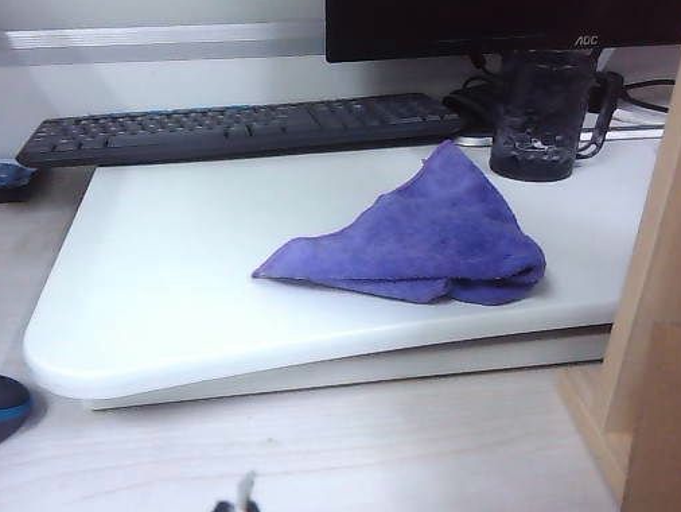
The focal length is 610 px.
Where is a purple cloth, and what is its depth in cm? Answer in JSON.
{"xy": [439, 236], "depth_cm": 37.7}
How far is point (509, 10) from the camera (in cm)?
61.2
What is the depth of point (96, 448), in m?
0.349
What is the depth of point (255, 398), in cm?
38.4
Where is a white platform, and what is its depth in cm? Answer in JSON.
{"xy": [151, 310], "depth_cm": 37.2}
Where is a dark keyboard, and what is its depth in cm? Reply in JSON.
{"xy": [236, 131], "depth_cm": 62.6}
